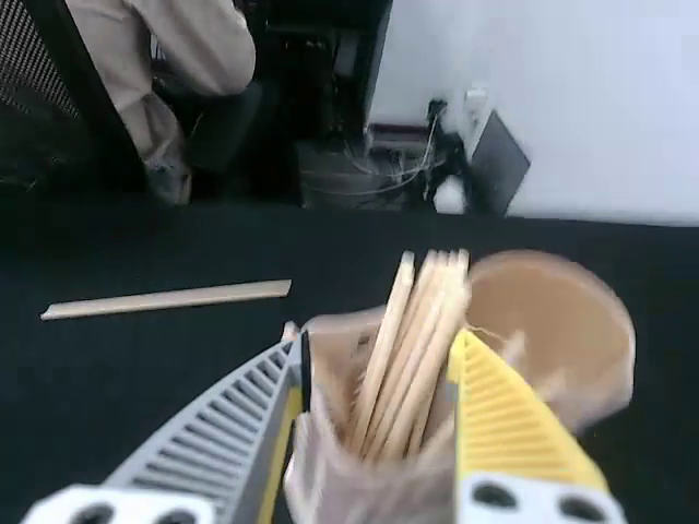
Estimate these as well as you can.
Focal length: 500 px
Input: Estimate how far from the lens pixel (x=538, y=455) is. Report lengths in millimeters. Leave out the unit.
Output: 85
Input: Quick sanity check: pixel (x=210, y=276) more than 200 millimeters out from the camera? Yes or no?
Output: yes
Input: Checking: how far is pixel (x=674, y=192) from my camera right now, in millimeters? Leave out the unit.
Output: 789
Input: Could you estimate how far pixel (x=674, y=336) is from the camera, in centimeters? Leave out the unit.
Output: 46.7
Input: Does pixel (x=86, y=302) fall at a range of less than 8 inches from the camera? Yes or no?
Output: no
